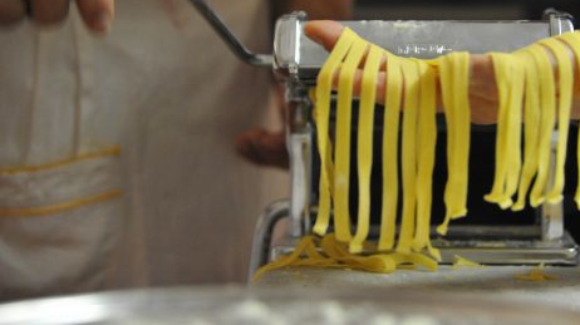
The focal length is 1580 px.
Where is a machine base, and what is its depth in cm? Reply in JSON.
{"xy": [488, 251], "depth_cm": 104.1}
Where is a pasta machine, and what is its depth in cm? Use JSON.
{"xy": [303, 136], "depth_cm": 104.1}
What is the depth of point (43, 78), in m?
1.203
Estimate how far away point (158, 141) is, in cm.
128.6
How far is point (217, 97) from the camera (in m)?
1.321
